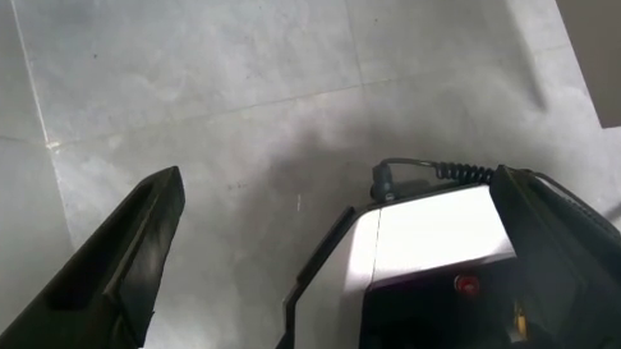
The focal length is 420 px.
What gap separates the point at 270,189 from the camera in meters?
0.732

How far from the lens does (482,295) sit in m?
0.511

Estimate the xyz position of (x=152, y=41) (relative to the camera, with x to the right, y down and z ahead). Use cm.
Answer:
(-26.5, -22.2, 70.7)

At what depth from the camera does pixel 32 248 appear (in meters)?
0.627

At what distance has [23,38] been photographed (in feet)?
2.250

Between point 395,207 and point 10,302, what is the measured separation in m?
0.540

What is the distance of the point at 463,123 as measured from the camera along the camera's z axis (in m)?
0.751

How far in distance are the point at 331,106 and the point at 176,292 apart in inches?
16.82

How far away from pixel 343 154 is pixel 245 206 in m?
0.194

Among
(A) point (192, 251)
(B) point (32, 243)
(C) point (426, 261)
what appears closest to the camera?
(C) point (426, 261)

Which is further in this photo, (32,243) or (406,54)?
(406,54)

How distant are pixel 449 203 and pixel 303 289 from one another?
0.205m

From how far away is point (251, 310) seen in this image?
74.1 cm

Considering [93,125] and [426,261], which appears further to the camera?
[93,125]

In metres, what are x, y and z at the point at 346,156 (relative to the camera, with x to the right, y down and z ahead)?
(0.062, -0.031, 0.739)

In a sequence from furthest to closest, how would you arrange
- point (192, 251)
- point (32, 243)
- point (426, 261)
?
point (192, 251), point (32, 243), point (426, 261)

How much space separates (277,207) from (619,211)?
0.643m

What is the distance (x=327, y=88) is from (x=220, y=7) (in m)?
0.225

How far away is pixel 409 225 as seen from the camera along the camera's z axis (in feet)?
1.634

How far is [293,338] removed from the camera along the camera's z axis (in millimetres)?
508

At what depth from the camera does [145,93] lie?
27.99 inches

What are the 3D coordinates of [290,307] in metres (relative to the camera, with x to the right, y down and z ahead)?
(-0.026, 0.168, 0.516)
